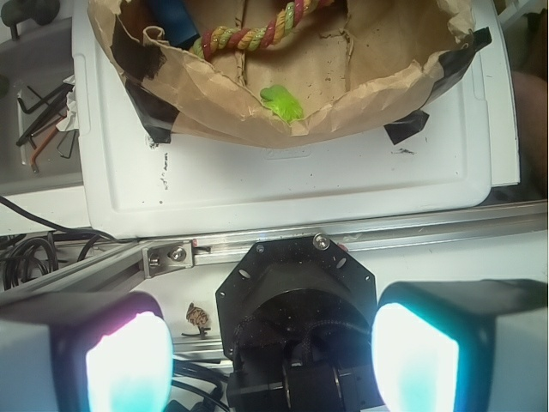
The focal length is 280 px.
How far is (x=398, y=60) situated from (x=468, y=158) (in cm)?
12.1

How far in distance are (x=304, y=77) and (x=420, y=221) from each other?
0.186m

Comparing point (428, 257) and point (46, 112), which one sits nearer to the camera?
point (428, 257)

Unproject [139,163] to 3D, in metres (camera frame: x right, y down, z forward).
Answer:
(-0.128, -0.048, 0.296)

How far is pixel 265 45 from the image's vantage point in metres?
0.253

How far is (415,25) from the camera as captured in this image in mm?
253

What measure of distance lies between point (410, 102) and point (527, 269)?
28.1 cm

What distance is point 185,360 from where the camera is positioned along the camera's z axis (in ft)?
1.110

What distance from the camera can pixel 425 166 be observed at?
27.6cm

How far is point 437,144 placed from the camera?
274 mm

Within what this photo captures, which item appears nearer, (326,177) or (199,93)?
(199,93)

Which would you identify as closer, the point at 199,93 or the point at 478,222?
the point at 199,93

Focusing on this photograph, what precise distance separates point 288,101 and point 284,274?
0.479ft

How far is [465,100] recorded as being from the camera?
27.0cm

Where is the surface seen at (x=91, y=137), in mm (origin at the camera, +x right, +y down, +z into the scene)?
(-180, -76, 293)

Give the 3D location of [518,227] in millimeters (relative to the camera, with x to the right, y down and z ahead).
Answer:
(268, 18, 272)

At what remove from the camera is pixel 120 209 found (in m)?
0.300

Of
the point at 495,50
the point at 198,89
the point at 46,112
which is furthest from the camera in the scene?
the point at 46,112

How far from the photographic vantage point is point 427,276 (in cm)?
30.3

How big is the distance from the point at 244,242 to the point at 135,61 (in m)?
0.191

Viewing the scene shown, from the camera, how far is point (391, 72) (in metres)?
0.273

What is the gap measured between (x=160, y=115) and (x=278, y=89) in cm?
10.6

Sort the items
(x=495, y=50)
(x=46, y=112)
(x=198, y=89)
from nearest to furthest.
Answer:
1. (x=198, y=89)
2. (x=495, y=50)
3. (x=46, y=112)
